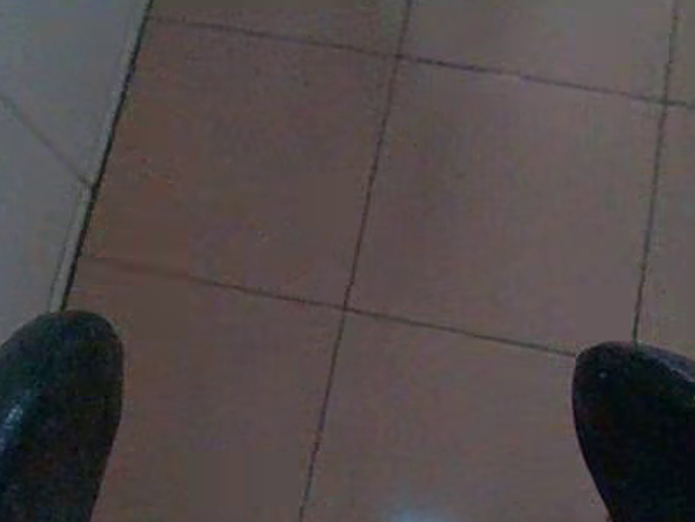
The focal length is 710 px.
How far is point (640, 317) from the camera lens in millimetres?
726

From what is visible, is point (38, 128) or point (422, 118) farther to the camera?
point (422, 118)

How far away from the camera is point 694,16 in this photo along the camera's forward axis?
2.702 feet

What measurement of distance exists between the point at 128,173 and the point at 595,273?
49.9cm

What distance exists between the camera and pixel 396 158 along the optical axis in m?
0.77

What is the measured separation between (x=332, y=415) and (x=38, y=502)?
63.9 centimetres

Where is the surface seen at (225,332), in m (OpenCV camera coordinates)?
(-0.125, 0.074, 0.712)

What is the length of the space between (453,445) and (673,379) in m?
0.63

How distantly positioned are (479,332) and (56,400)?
66.8 centimetres

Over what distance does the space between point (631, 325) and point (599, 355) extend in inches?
26.63

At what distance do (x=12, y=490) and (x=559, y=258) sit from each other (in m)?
0.72

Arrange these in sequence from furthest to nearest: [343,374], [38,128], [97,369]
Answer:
1. [343,374]
2. [38,128]
3. [97,369]

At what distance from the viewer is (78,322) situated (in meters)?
0.09

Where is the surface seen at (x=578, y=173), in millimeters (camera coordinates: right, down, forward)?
(242, -91, 766)

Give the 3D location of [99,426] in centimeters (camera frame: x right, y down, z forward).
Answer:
(-3.2, 2.1, 8.7)

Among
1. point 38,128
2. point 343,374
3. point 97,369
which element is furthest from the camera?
point 343,374

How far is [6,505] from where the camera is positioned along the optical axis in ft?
0.20

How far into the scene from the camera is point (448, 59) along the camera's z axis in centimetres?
79.9

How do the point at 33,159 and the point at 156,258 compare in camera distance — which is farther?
the point at 156,258

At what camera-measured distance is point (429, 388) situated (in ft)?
2.30

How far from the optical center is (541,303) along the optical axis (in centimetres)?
72.7

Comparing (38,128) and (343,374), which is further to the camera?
(343,374)

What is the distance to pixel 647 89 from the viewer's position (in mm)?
797
